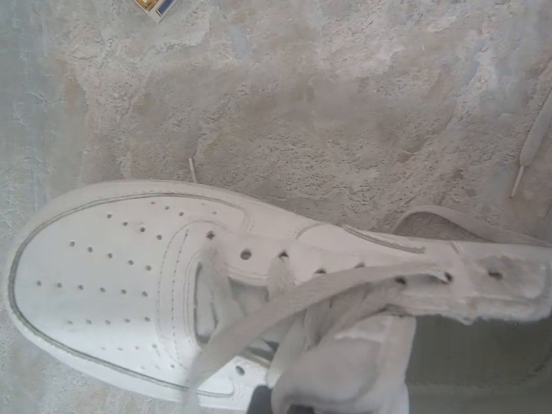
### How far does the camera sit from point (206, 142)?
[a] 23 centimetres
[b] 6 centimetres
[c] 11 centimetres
[a] 23 centimetres

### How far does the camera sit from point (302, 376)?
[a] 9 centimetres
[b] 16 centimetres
[a] 9 centimetres

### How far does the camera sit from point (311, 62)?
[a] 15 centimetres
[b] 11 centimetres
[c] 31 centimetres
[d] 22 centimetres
[d] 22 centimetres

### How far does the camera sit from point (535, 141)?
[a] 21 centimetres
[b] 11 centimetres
[a] 21 centimetres

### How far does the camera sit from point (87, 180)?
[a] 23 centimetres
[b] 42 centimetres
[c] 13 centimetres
[a] 23 centimetres

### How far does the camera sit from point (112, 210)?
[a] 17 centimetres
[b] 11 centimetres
[a] 17 centimetres

